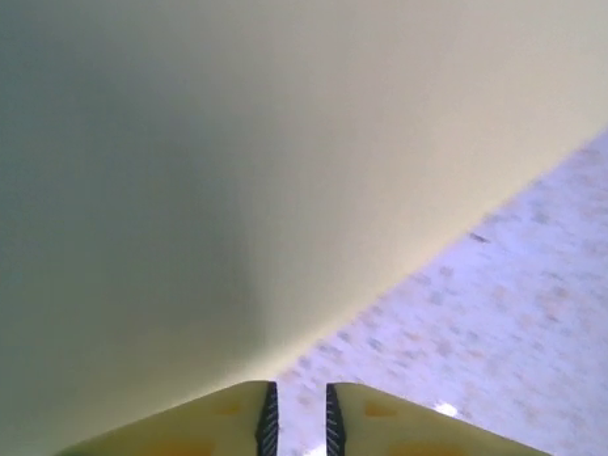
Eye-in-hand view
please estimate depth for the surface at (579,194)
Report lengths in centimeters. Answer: 14.0
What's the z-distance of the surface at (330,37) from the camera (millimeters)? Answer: 92
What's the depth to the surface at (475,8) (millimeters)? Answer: 105
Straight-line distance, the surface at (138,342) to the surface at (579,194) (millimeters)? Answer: 120
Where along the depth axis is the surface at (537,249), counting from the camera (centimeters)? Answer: 13.9
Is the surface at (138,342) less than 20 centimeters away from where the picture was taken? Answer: yes
